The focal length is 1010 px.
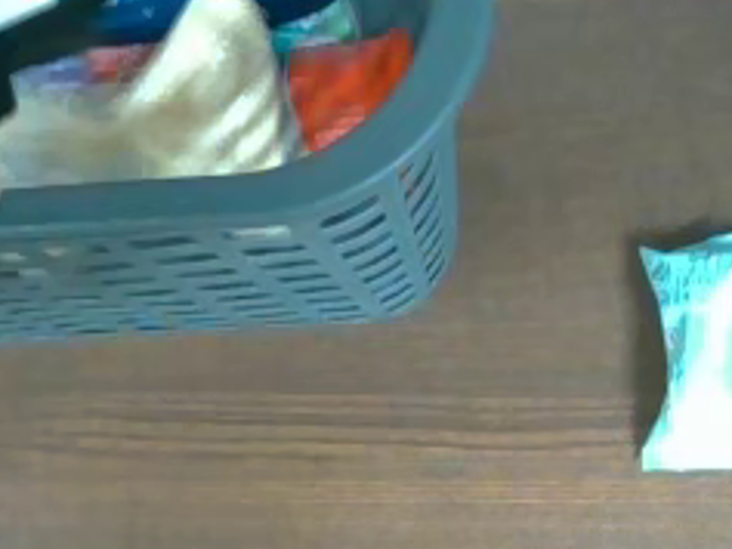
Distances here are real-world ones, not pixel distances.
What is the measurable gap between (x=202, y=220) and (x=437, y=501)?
28.0 cm

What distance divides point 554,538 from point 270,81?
279mm

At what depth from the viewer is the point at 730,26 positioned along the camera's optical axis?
58.4 centimetres

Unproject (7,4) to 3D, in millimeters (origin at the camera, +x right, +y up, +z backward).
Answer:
(-124, 94, -338)

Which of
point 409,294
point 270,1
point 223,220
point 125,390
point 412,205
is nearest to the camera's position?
point 223,220

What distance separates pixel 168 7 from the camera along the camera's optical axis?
0.551 meters

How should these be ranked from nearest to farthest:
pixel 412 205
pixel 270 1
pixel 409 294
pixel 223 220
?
pixel 223 220 < pixel 412 205 < pixel 409 294 < pixel 270 1

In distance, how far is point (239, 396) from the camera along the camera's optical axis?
0.573 m

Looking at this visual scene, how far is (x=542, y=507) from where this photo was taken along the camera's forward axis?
1.707ft

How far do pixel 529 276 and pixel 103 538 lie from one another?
0.926 ft

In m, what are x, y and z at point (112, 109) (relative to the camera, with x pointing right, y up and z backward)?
(-0.132, 0.086, -0.514)

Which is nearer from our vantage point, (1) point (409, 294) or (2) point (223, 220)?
(2) point (223, 220)

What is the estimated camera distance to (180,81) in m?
0.505

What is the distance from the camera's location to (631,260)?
552 mm

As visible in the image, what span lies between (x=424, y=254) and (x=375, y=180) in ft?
0.580

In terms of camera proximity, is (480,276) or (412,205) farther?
(480,276)

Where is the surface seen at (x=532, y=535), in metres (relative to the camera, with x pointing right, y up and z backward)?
(0.084, -0.132, -0.517)

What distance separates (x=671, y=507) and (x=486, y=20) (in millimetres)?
304

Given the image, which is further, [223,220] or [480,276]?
[480,276]

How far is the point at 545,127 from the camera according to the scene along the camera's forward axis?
0.587 metres

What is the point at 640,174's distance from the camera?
0.566 meters

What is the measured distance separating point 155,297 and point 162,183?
0.157 meters

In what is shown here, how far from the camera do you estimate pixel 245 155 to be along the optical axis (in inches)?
20.85
